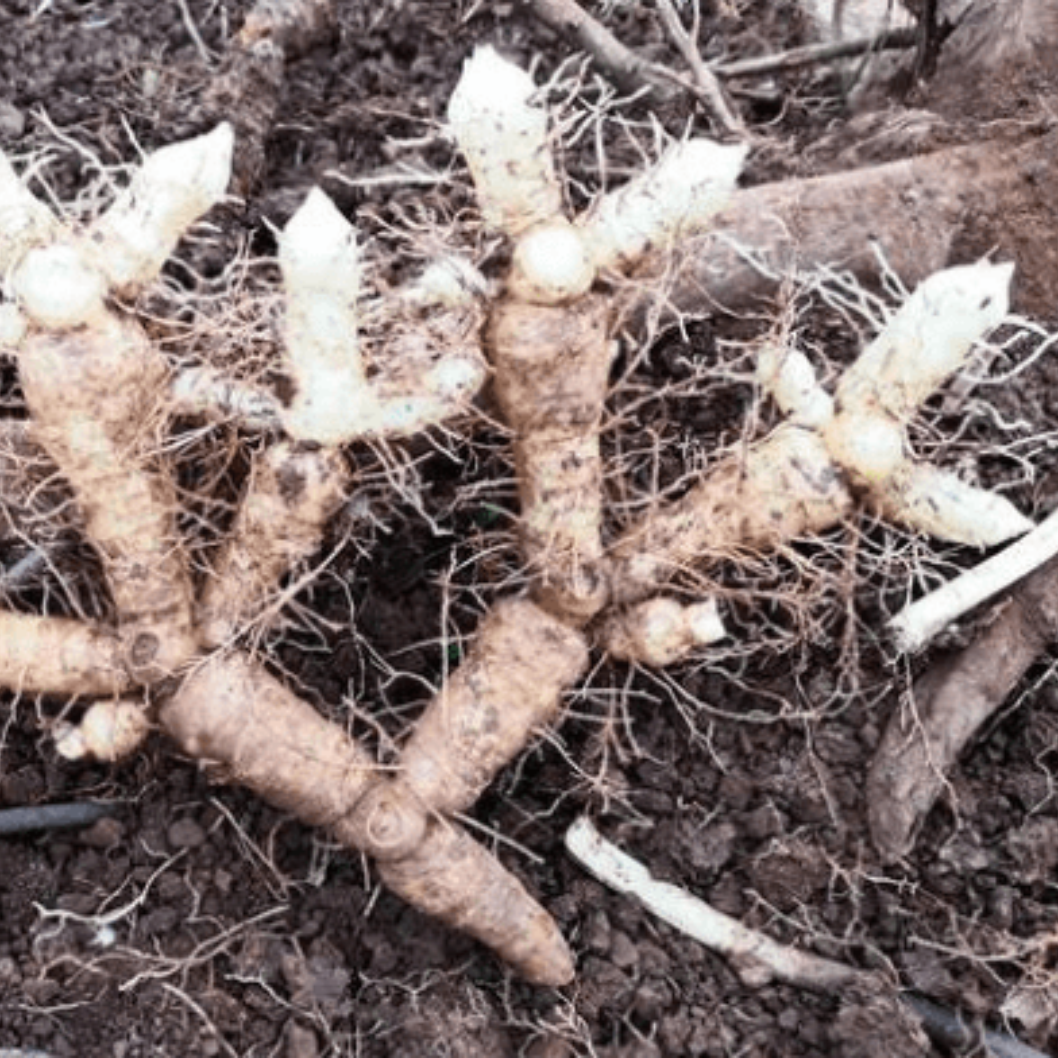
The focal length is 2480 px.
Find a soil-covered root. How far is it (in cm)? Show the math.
Position in the image: (568, 303)
Endpoints: (514, 66), (568, 616)
Size in pixels = sqrt((568 - 514)^2 + (616 - 66)^2) = 553 px
Physical size ≈ 9.6 cm
Distance from the camera = focal length * physical size / size in pixels = 2480 * 9.6 / 553 = 43.1 cm
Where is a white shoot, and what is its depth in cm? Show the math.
Position in the image: (322, 322)
Endpoints: (314, 190), (330, 441)
Size in pixels = sqrt((330 - 314)^2 + (441 - 190)^2) = 252 px
Physical size ≈ 4.3 cm
Distance from the camera = focal length * physical size / size in pixels = 2480 * 4.3 / 252 = 42.3 cm
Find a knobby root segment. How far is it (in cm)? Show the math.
Position in the image: (360, 811)
Endpoints: (187, 681), (570, 967)
Size in pixels = sqrt((570 - 187)^2 + (967 - 681)^2) = 478 px
Physical size ≈ 8.8 cm
Distance from the camera = focal length * physical size / size in pixels = 2480 * 8.8 / 478 = 45.7 cm
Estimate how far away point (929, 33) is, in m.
0.525
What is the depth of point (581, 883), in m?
0.470
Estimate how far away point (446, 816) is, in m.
0.462
